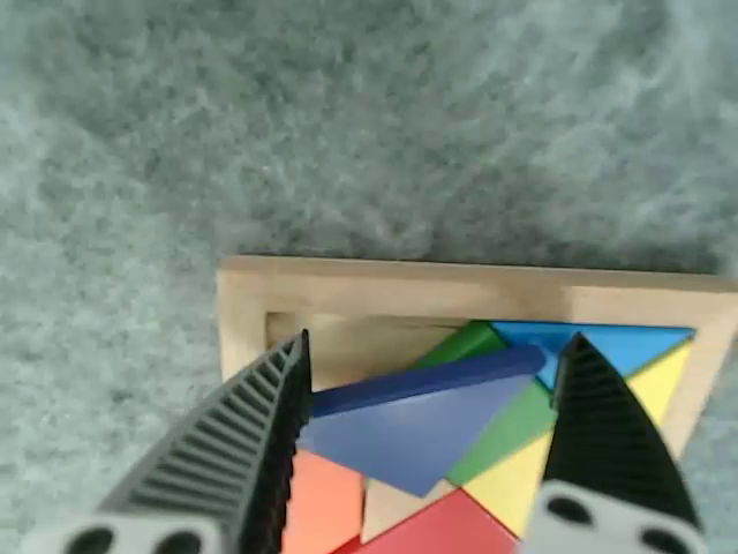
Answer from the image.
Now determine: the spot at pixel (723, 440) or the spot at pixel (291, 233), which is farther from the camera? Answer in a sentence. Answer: Between the spot at pixel (723, 440) and the spot at pixel (291, 233), the more distant from the lens is the spot at pixel (723, 440).
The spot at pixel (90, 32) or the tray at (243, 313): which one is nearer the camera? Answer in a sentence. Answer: Between the spot at pixel (90, 32) and the tray at (243, 313), the one closer to the camera is the spot at pixel (90, 32).
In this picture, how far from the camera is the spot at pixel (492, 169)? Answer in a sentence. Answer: The camera sees the spot at pixel (492, 169) at a depth of 4.2 inches.
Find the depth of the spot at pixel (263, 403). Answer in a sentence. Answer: Looking through the camera, the spot at pixel (263, 403) is about 3.8 inches away.
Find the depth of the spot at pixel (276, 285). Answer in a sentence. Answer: The spot at pixel (276, 285) sits 4.5 inches from the camera.
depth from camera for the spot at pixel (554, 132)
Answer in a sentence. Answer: The depth of the spot at pixel (554, 132) is 4.1 inches.
